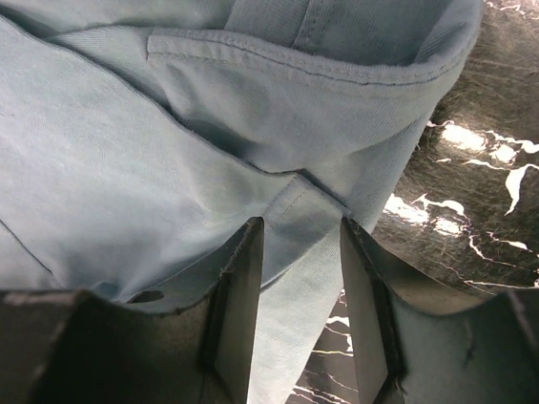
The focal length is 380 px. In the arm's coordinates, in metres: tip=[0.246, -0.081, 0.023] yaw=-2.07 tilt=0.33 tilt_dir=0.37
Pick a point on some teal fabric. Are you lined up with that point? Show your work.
Teal fabric: pixel (190, 91)
Where the gripper would land: (303, 221)
Gap right in the picture ≈ -0.038 m
Gap up in the picture ≈ 0.055 m
Picture right, in the arm's axes = (cos(yaw), sin(yaw)) = (cos(-2.07), sin(-2.07)) = (-0.479, -0.878)
Picture up, in the arm's axes = (-sin(yaw), cos(yaw)) = (0.878, -0.479)
Move = gap right * picture right + gap up * picture up = -0.038 * (-0.479, -0.878) + 0.055 * (0.878, -0.479) = (0.066, 0.007) m
Goal = tip + move = (0.246, -0.081) + (0.066, 0.007) = (0.312, -0.074) m
Length of the move = sqrt(0.066^2 + 0.007^2) = 0.066 m
Lined up (within 0.02 m)? 0.066 >= 0.02, so no
